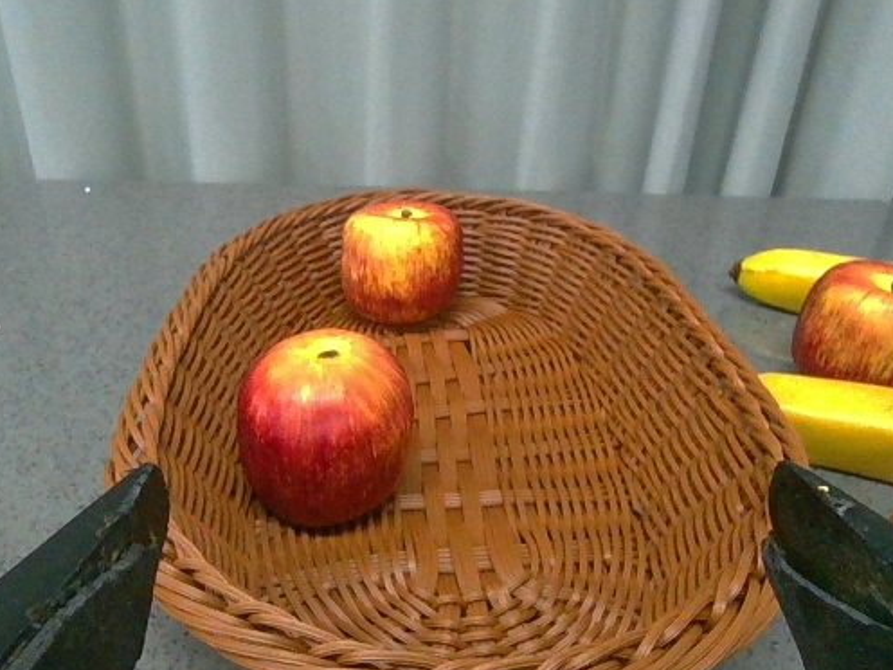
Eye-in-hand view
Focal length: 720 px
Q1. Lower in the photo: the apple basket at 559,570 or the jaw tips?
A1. the apple basket at 559,570

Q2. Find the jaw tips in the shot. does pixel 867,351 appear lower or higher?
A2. higher

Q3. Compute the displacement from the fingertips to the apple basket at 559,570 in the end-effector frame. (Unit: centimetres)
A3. 5.1 to the right, 13.6 down and 10.1 forward

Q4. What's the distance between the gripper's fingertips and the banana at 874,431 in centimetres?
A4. 29.9

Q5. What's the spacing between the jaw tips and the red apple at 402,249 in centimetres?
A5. 28.2

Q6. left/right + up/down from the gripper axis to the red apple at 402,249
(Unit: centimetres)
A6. 0.3 to the left and 8.5 down

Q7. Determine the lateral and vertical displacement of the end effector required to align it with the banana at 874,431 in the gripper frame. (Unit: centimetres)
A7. 20.6 to the right and 13.1 down

